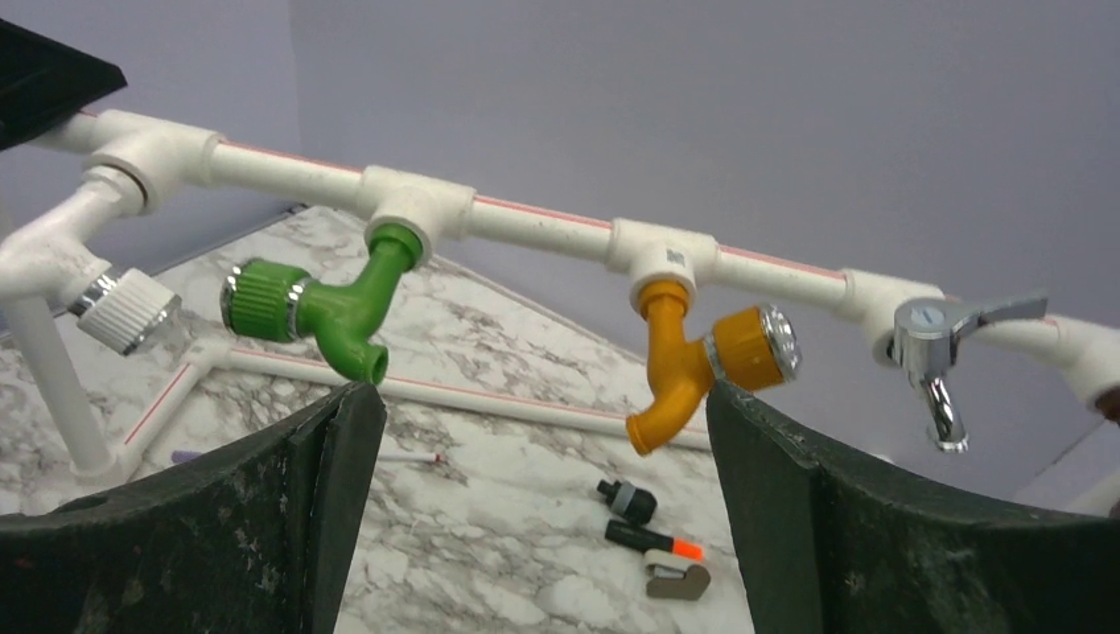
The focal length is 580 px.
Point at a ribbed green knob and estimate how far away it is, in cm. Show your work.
Pixel: (262, 287)
Edge pixels: (254, 337), (270, 262)
Size in pixels = √((270 − 254)² + (337 − 262)²) = 77 px
Real size ≈ 3.5 cm
Distance = focal length × real size / size in pixels = 580 × 3.5 / 77 = 26.4 cm
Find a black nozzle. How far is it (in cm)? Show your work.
Pixel: (631, 502)
Edge pixels: (597, 486), (652, 513)
Size in pixels = √((652 − 597)² + (513 − 486)²) = 61 px
Real size ≈ 6.7 cm
Distance = focal length × real size / size in pixels = 580 × 6.7 / 61 = 63.7 cm
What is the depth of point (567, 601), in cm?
56.0
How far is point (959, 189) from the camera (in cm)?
57.7
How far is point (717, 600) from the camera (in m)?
0.592
